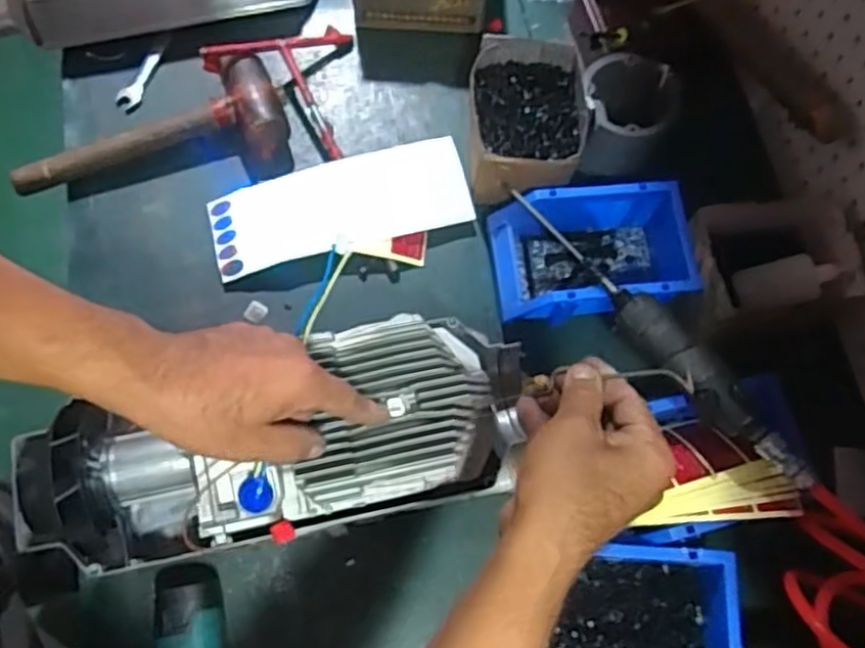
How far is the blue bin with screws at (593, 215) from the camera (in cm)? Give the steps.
Edges: (491, 264), (688, 224)
Real size ≈ 19.6 cm
Size in pixels = sqrt((688 - 491)^2 + (264 - 224)^2) = 201 px
Focal length ≈ 730 px
Distance = focal length * real size / size in pixels = 730 * 19.6 / 201 = 71.2 cm
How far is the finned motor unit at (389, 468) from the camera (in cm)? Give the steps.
Edges: (12, 494), (522, 384)
Real size ≈ 39.1 cm
Size in pixels = sqrt((522 - 12)^2 + (494 - 384)^2) = 522 px
Distance = focal length * real size / size in pixels = 730 * 39.1 / 522 = 54.7 cm
